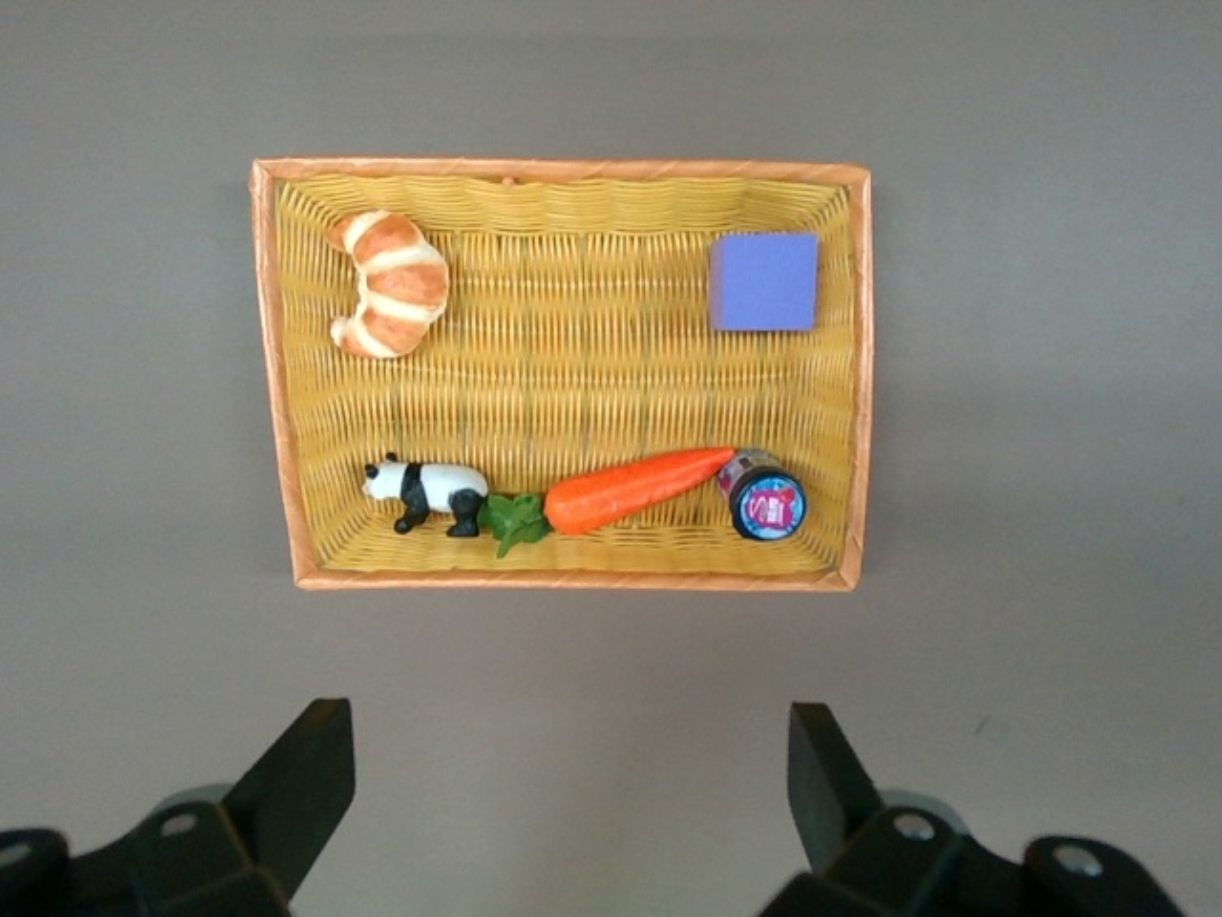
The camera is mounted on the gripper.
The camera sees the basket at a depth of 54.5 centimetres.
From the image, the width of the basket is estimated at 27.8 centimetres.
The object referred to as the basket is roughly 39.7 centimetres long.
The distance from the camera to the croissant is 48.6 centimetres.
